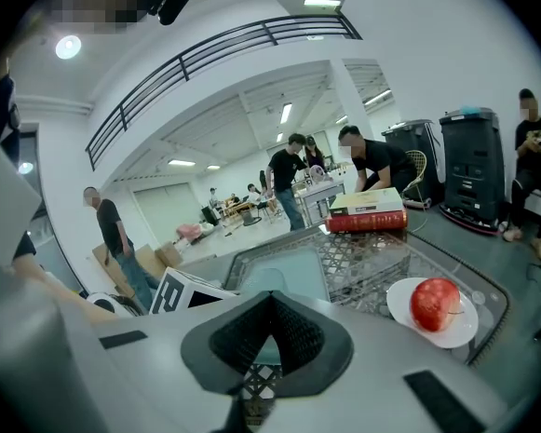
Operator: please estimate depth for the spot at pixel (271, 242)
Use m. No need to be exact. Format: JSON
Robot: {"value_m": 0.62}
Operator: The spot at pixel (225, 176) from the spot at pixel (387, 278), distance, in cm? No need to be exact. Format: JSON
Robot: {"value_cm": 580}
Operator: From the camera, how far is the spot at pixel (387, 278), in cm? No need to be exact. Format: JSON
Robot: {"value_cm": 24}
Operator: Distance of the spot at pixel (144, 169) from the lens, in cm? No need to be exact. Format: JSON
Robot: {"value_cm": 295}
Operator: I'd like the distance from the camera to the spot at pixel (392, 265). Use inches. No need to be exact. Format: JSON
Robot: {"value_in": 10}
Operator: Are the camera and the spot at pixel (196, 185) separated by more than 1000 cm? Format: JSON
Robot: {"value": false}
